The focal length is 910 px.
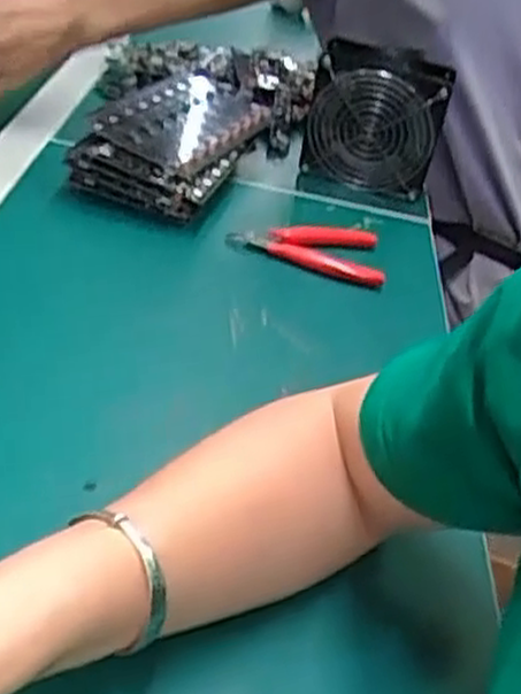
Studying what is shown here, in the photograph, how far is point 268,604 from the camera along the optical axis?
0.41 meters

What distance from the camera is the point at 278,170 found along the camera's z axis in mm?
878

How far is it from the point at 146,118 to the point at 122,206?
9.4 cm

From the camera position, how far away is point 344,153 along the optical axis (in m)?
0.84

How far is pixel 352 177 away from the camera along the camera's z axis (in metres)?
0.84

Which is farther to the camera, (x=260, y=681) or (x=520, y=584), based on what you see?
(x=260, y=681)

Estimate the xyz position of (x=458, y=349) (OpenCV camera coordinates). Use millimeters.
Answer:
(74, 1, 337)

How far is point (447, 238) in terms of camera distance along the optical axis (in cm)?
110.7

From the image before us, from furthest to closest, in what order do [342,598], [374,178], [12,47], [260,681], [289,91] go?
[289,91] → [374,178] → [12,47] → [342,598] → [260,681]

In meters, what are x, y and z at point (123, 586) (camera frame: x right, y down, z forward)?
(-0.051, 0.089, 0.333)

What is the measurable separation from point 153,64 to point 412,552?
661 mm

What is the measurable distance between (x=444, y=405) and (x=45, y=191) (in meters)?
0.46

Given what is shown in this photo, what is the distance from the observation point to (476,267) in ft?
3.68

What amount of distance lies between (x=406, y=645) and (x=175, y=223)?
0.41 metres

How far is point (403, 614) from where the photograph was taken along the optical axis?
1.416 ft

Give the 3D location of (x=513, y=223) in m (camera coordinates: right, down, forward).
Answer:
(0.313, -0.152, 1.116)

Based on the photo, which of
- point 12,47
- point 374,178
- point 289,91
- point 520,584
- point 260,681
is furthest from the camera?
point 289,91

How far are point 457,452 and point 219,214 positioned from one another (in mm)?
466

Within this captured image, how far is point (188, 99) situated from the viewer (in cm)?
84.0

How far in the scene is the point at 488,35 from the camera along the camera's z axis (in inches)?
38.60

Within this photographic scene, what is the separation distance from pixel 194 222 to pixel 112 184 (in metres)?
0.07

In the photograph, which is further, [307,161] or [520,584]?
[307,161]

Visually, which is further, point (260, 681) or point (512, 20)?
point (512, 20)
